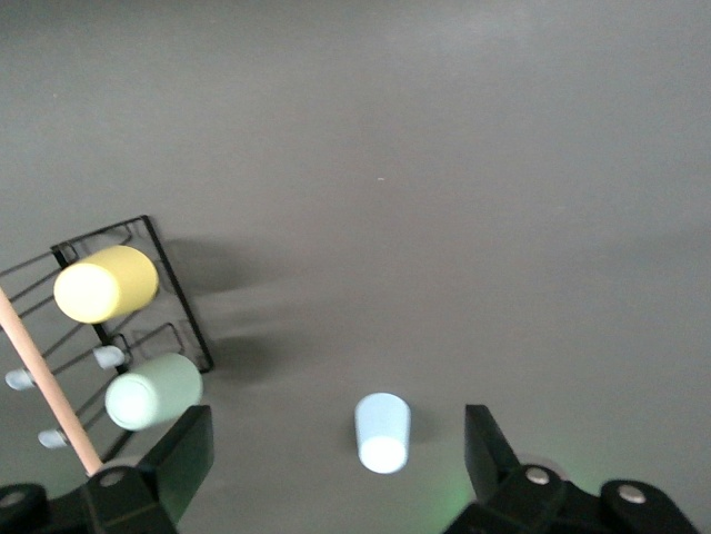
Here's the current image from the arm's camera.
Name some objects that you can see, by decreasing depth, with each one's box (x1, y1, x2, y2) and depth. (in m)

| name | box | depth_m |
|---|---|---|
| black wire dish rack | [0, 215, 214, 463] | 0.579 |
| mint green cup | [106, 353, 203, 431] | 0.442 |
| yellow cup | [53, 245, 158, 324] | 0.403 |

